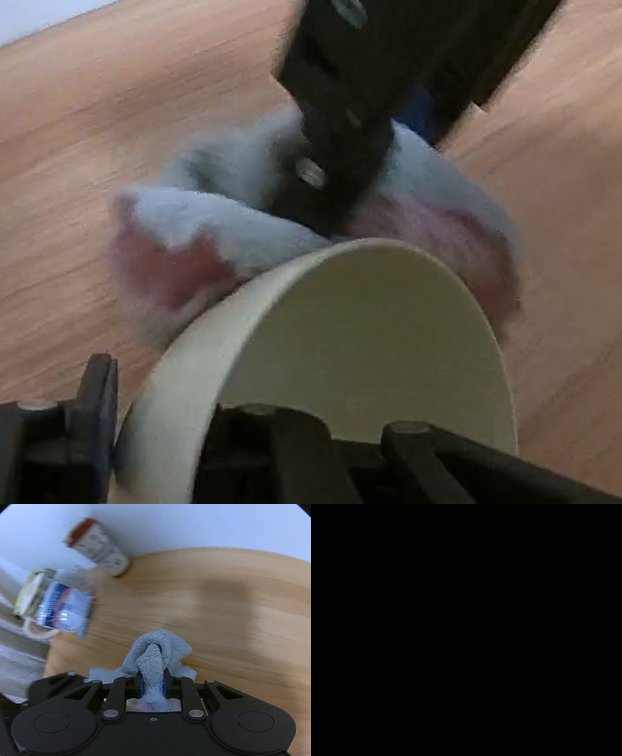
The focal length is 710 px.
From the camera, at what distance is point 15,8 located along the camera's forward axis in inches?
14.08

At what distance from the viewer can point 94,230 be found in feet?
0.89

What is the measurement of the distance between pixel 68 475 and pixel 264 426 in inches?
1.20

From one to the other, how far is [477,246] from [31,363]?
152 mm

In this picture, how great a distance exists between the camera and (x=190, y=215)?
0.16 metres

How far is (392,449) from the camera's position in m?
0.10

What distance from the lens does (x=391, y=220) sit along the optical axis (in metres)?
0.17

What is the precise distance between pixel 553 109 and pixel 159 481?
0.28 meters

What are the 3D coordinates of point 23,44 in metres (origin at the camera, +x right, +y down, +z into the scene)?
(-0.161, -0.118, 0.365)

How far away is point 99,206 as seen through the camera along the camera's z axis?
0.28 m

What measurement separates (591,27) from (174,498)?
1.196 ft

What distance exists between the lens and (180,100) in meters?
0.33

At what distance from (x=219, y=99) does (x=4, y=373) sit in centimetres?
16.6

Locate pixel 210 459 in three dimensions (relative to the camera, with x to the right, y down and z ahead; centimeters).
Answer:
(-1.4, 3.1, 10.3)

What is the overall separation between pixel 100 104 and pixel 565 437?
0.831 ft

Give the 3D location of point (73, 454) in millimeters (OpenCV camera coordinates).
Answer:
(-33, 30, 95)

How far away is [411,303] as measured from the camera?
168mm

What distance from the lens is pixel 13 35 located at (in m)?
0.37

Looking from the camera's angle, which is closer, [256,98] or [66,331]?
[66,331]
